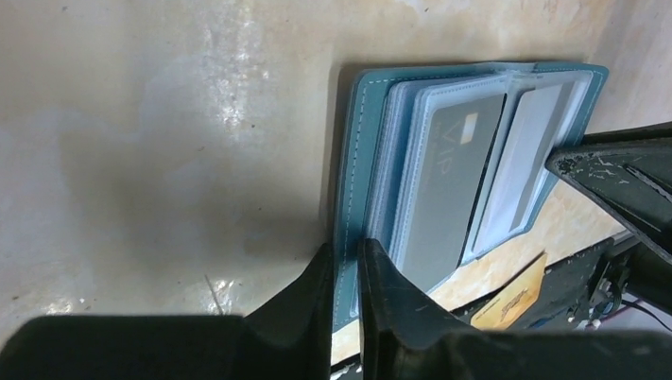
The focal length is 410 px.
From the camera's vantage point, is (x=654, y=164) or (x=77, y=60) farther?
(x=654, y=164)

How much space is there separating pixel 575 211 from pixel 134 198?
30.0 centimetres

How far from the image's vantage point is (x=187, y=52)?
9.4 centimetres

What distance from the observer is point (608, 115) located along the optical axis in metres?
0.26

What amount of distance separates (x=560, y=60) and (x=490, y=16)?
0.07 m

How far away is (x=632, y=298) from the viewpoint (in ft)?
1.59

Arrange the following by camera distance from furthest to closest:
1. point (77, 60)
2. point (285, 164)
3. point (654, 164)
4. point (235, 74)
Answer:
point (654, 164) > point (285, 164) > point (235, 74) > point (77, 60)

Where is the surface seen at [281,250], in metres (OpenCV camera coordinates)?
(-0.018, 0.021, 0.138)

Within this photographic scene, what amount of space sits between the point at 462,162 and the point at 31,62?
0.14 metres

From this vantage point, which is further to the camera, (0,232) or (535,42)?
(535,42)

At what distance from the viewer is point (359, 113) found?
0.12 metres

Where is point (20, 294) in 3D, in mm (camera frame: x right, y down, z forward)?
(-72, 24, 95)

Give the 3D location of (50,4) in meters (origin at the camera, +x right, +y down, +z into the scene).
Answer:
(-0.053, -0.034, 0.077)

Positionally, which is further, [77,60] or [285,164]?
[285,164]

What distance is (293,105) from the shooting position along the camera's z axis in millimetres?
117

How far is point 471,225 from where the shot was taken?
0.633 feet

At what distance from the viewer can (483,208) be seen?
0.19m

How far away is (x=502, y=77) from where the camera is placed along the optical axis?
0.15m

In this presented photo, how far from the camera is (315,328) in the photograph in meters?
0.08

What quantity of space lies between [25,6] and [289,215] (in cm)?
8.2

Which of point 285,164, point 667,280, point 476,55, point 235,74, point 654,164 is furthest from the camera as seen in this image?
point 667,280

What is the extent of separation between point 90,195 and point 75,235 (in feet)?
0.04

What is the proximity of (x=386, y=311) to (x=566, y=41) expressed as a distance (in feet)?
0.57
